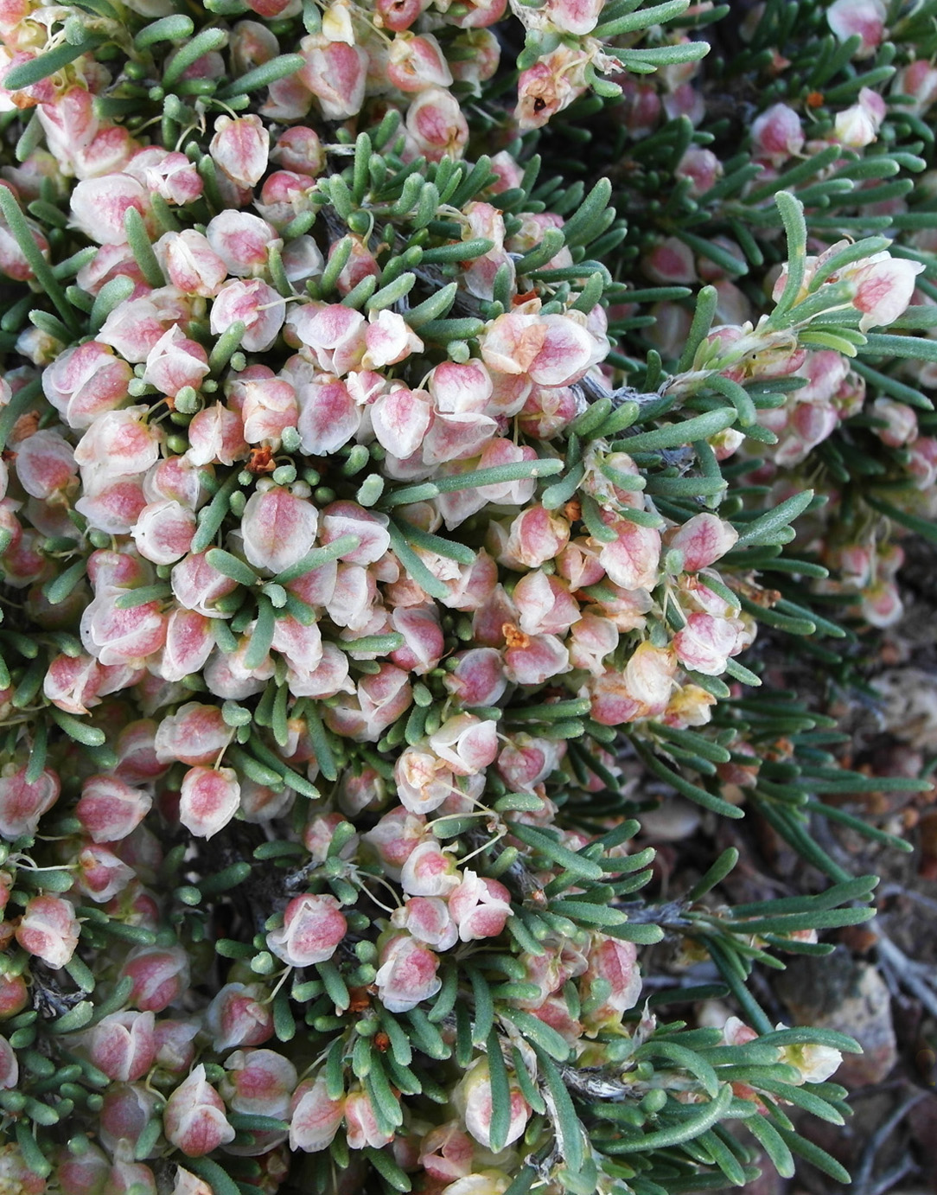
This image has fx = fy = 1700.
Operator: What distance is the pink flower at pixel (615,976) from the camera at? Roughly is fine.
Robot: ~201 mm.
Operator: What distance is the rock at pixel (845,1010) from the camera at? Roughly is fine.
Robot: ~280 mm.
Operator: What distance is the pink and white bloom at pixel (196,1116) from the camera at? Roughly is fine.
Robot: ~190 mm.
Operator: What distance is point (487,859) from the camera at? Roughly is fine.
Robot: ~200 mm.
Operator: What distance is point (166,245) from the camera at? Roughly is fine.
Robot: ~193 mm.
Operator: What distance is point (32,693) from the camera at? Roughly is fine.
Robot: ~194 mm.
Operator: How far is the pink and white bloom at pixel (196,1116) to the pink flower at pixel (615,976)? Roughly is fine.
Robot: ~51 mm.
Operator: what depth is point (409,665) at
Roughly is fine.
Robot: ~196 mm.
